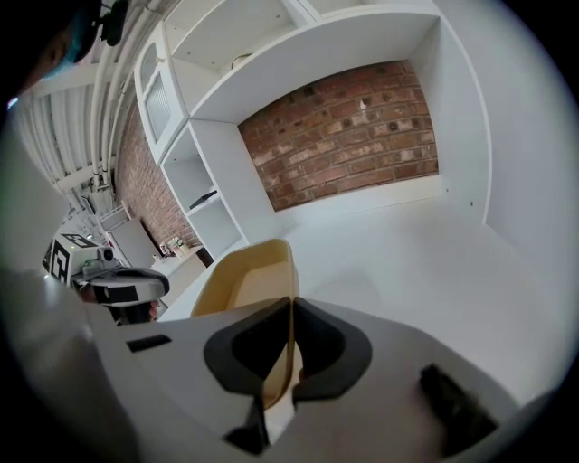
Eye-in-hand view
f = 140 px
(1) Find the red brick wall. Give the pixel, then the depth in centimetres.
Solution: <347, 132>, 45 centimeters
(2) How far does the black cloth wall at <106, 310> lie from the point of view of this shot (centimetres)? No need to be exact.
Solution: This photo doesn't show any black cloth wall.
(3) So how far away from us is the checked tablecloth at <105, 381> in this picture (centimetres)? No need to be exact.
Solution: I can't find the checked tablecloth in this picture.
